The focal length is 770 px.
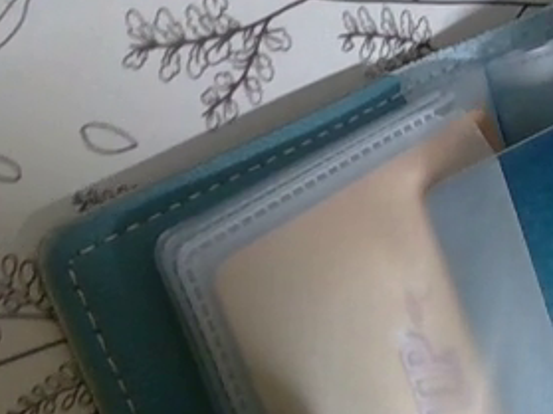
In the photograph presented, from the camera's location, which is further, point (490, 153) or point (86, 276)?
point (490, 153)

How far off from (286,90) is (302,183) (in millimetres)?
17

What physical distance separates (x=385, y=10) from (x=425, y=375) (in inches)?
2.14

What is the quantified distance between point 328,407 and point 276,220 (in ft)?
0.080

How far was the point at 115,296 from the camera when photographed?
0.090 m

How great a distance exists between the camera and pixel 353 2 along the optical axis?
4.50 inches

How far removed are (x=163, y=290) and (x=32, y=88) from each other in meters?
0.028

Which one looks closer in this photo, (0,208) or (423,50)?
(0,208)

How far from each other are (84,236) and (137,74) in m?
0.021

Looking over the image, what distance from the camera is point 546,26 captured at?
0.440ft

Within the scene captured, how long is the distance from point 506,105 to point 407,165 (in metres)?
0.029

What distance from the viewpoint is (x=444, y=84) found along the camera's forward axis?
0.120 meters

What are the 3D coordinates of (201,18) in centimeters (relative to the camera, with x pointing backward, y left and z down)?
(-10.0, 1.0, -2.4)

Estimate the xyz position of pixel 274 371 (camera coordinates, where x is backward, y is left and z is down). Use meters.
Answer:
(-0.095, 0.000, 0.020)

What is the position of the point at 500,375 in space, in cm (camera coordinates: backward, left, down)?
(-11.0, -3.1, 2.4)

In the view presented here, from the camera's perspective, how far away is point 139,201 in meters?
0.093

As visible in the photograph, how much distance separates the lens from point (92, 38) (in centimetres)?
9.1

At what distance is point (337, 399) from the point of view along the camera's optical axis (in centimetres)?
9.8

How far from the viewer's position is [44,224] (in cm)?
8.8

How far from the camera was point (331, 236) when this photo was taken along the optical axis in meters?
0.098

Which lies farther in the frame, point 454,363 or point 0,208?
point 454,363
